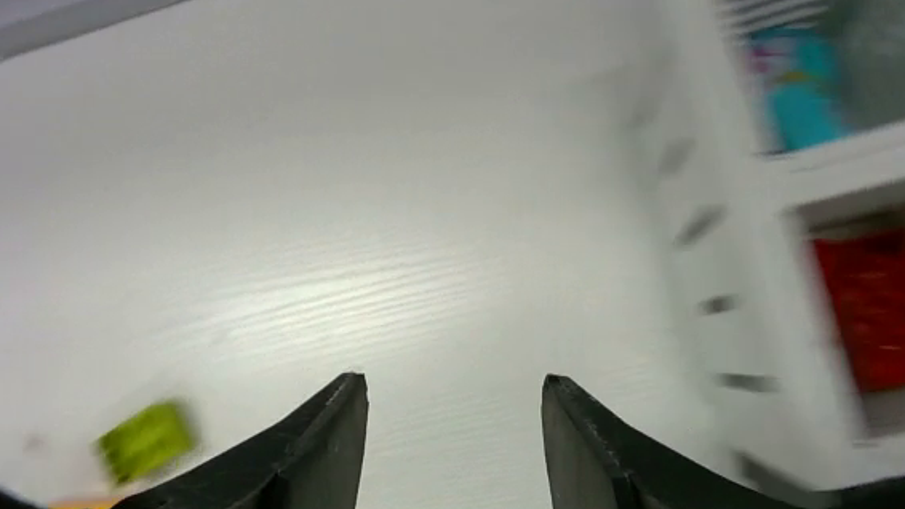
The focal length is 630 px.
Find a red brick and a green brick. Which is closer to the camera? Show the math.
Red brick: at (881, 303), depth ~ 26.1 cm
Green brick: at (146, 436), depth ~ 35.0 cm
Comparison: 26.1 < 35.0
Answer: red brick
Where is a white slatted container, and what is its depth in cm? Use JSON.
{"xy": [745, 159], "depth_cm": 19.6}
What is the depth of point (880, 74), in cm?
25.4
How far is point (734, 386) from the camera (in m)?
0.259
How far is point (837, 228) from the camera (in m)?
0.268
